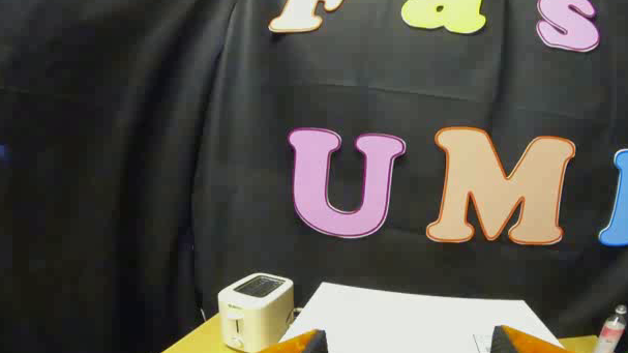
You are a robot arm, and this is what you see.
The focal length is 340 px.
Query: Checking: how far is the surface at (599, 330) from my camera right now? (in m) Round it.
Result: 0.53
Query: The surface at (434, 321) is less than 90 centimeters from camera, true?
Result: yes
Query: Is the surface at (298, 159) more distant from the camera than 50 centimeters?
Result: yes
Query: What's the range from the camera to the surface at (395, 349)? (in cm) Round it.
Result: 35
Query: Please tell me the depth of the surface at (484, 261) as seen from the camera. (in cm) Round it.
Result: 67
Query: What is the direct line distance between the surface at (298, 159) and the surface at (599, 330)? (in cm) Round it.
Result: 97
